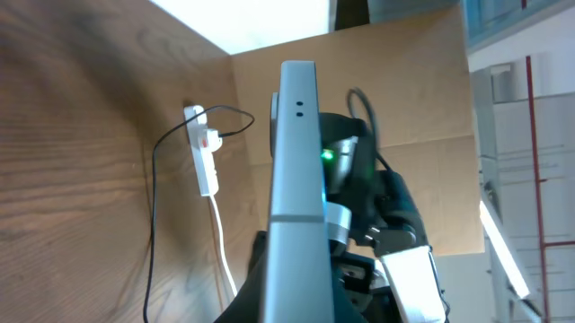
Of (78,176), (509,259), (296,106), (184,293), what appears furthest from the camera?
(509,259)

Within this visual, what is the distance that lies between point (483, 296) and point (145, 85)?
447.3cm

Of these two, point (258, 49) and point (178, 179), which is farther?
point (258, 49)

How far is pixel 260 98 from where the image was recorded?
106.3 cm

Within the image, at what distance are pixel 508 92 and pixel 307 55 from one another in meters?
2.971

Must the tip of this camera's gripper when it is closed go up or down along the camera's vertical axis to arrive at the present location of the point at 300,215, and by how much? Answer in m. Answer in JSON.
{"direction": "up", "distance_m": 0.020}

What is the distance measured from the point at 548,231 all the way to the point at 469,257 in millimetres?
876

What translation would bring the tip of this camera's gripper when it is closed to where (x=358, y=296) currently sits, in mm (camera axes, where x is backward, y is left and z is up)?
(-144, -57, -77)

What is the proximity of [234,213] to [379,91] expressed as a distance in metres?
0.621

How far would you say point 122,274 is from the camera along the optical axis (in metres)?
0.405

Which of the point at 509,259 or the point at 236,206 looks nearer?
the point at 236,206

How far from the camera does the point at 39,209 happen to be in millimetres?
304

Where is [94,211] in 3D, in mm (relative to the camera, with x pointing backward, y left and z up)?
(-373, 251, -63)

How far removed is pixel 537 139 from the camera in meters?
2.890

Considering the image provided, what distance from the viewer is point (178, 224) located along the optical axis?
0.566m

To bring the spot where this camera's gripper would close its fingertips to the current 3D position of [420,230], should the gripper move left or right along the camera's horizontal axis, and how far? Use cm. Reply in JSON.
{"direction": "right", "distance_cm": 13.5}

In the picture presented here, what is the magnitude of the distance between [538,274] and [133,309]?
4.049 metres

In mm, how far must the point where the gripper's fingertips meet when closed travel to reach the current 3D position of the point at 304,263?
33

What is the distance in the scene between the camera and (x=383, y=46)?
3.137 feet

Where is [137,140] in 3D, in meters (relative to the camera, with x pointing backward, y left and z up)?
(-0.479, 0.250, 0.036)

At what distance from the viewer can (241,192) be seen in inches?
37.89

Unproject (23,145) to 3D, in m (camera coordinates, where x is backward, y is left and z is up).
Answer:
(-0.297, 0.273, 0.017)

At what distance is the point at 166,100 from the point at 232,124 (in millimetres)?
399

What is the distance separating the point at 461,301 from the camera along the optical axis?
3.647 metres

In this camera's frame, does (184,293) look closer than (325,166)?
No

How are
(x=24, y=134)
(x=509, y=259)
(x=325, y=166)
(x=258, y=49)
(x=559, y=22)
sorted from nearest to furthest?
(x=325, y=166) < (x=24, y=134) < (x=258, y=49) < (x=559, y=22) < (x=509, y=259)

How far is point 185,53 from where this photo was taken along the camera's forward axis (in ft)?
2.303
